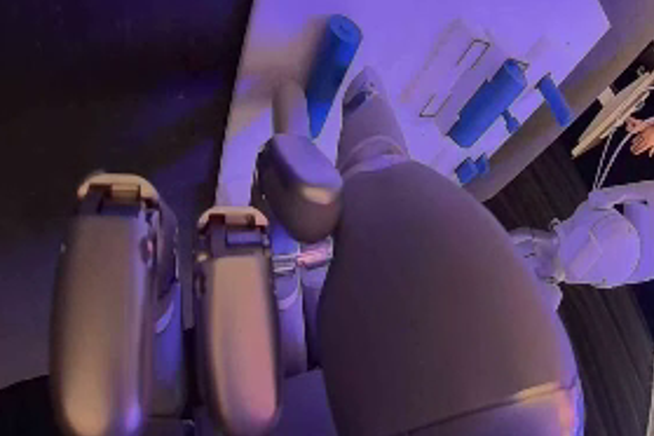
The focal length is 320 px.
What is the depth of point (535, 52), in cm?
23.6
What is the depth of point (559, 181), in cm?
181.8
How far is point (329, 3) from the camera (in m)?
0.114
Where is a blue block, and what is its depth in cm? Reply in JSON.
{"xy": [491, 101], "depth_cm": 19.3}
